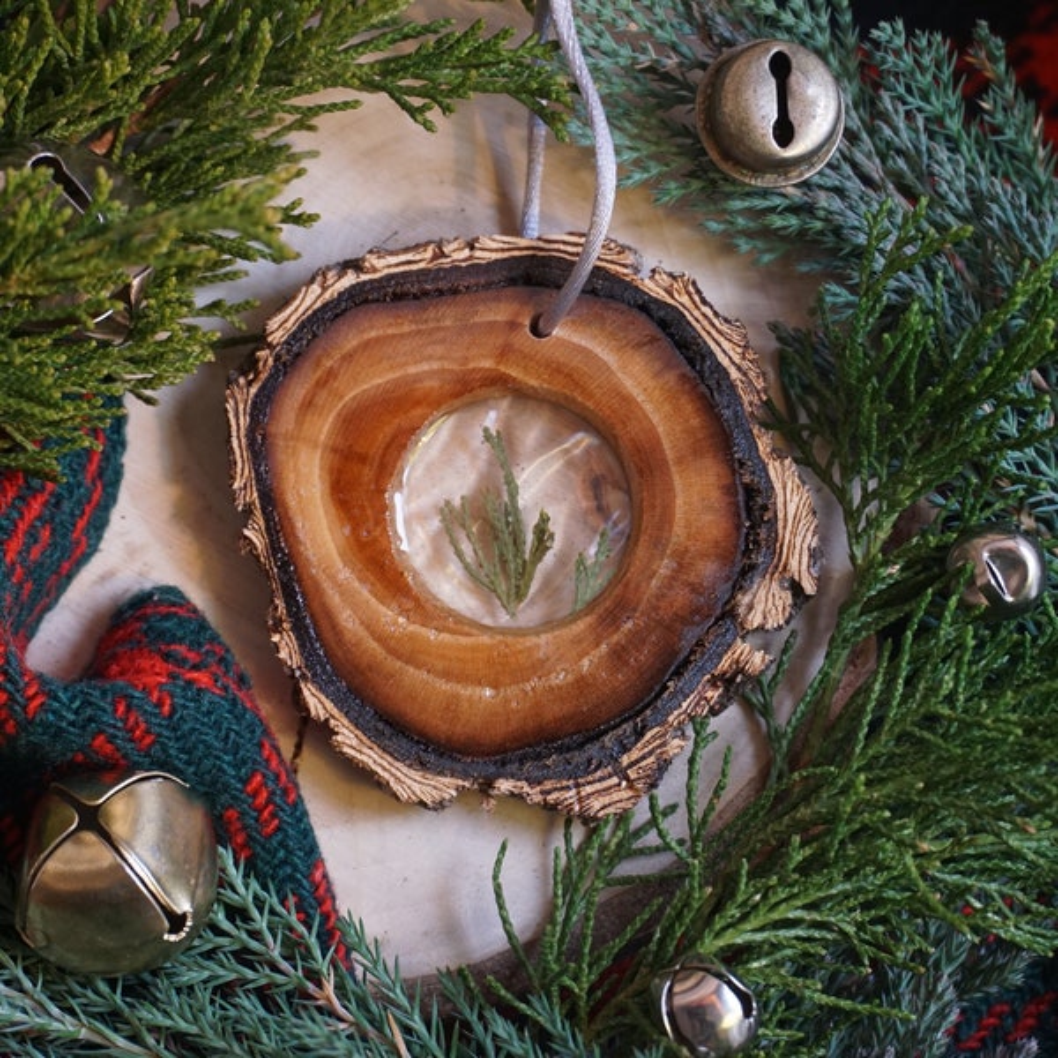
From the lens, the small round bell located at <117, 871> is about 27.5 cm away.
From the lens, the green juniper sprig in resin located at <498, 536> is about 31.4 cm away.
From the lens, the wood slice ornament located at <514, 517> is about 31.3 cm away.
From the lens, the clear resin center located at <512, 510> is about 31.3 cm away.
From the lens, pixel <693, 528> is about 30.7 cm away.
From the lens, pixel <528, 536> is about 31.4 cm away.
